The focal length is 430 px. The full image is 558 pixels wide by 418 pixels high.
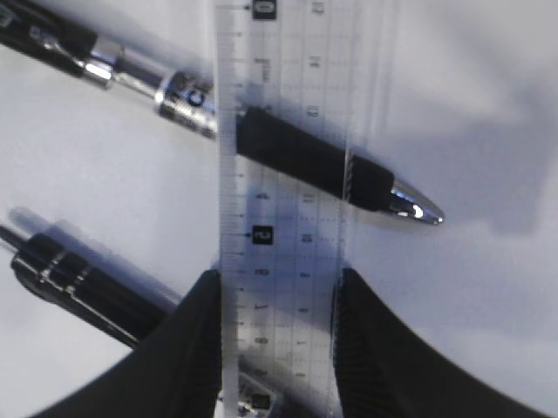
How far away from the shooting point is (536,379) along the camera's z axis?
0.126 metres

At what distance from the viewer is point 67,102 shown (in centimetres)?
10.6

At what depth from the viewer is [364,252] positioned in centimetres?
11.5

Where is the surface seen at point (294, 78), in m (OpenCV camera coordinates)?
(0.003, -0.025, 0.094)

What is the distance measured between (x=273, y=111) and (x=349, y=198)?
0.027 m

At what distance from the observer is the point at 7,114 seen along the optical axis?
10.8 centimetres

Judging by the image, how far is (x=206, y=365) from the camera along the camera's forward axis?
8.6 cm

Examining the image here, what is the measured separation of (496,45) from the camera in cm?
9.6

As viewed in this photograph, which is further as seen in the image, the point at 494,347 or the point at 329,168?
the point at 494,347

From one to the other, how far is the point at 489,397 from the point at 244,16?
0.264 ft

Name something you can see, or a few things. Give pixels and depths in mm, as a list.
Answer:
- ruler (283, 219): 101 mm
- pen (305, 160): 97 mm

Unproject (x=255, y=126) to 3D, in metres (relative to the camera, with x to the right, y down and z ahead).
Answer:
(-0.006, -0.015, 0.095)

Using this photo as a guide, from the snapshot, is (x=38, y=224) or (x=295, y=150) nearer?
(x=295, y=150)

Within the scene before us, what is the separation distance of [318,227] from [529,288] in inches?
2.43

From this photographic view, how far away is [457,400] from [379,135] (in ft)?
0.199

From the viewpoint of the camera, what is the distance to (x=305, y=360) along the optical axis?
0.115m

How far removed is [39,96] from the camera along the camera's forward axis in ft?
0.346
